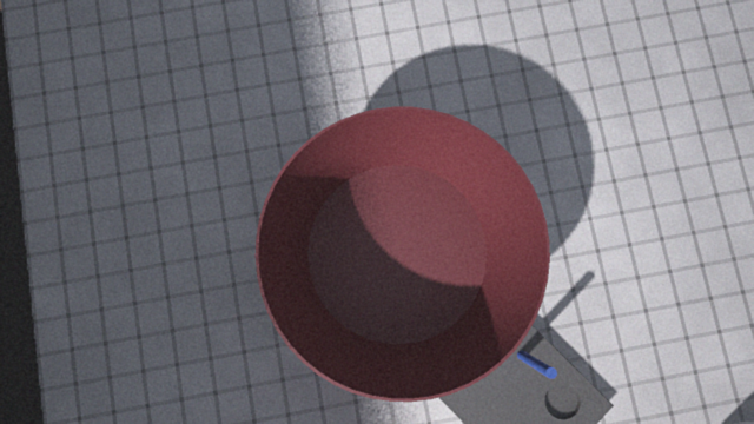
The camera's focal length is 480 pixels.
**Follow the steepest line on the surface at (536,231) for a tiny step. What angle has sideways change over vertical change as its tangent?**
around 9 deg

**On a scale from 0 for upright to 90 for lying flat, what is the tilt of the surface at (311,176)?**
around 15 deg

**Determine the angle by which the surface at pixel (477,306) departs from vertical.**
around 20 deg

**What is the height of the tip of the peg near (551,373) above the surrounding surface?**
around 5.1 centimeters

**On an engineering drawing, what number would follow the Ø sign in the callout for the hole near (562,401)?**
around 2.2 centimeters

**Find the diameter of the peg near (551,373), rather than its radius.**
around 0.6 centimeters

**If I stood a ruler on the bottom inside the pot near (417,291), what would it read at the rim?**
around 6.4 centimeters

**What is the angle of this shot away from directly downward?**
around 7 deg

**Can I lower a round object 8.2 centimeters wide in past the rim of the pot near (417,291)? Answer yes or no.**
yes

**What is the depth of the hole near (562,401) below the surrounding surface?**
around 0.4 centimeters

